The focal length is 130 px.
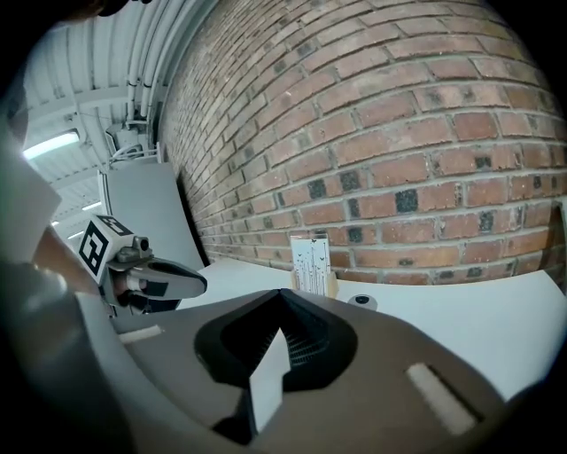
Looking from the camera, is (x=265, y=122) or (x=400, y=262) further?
(x=265, y=122)

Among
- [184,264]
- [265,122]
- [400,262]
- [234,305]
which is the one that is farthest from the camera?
[184,264]

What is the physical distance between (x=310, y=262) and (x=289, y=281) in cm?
12.8

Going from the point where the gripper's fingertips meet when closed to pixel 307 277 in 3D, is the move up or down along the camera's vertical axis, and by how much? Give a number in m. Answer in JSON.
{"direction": "down", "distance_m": 0.069}

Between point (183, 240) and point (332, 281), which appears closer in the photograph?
point (332, 281)

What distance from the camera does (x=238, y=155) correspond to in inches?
16.75

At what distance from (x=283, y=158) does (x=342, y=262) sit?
0.311 meters

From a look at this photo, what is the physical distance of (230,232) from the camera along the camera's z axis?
0.625 metres

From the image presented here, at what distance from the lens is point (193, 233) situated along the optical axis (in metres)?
1.114

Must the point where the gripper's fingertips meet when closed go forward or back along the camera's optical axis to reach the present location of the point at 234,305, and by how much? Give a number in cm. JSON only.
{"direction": "back", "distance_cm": 3.3}

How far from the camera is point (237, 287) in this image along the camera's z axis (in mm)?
408

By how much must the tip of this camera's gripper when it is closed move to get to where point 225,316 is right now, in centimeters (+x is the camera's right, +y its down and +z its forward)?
(-2.2, -0.6, -4.8)

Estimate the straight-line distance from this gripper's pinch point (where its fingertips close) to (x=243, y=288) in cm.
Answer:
34.6

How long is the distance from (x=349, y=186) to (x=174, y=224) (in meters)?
1.073

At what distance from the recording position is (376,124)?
18.2cm

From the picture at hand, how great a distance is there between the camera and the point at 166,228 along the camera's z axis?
76.1 cm

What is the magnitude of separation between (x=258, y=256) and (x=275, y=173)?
34.1 cm

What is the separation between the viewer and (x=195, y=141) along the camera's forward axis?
1.995 ft

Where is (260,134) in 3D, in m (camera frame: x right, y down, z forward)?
(-0.062, -0.265, 0.345)

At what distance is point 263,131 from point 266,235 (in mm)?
331

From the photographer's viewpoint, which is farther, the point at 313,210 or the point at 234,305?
the point at 313,210

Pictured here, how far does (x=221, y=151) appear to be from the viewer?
0.481m

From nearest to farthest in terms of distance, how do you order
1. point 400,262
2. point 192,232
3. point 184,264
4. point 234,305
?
point 234,305, point 400,262, point 184,264, point 192,232

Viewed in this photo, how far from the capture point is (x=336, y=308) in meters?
0.068

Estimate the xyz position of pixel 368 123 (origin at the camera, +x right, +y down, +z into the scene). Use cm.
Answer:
(16.3, -19.0, 18.8)

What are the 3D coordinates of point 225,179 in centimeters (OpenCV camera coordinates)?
(-23.7, -19.1, 51.9)

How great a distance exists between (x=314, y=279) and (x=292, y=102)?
0.422 m
